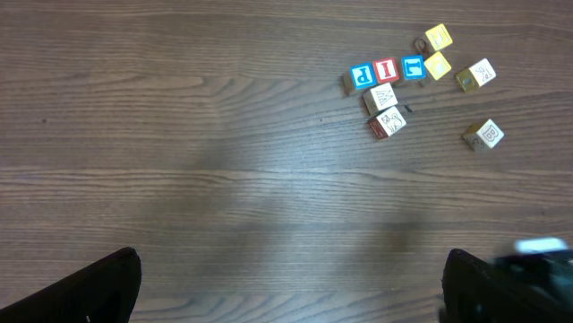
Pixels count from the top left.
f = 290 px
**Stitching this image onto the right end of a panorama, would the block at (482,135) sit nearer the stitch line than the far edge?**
No.

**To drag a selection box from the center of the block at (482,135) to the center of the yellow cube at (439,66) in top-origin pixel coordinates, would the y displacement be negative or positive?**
Negative.

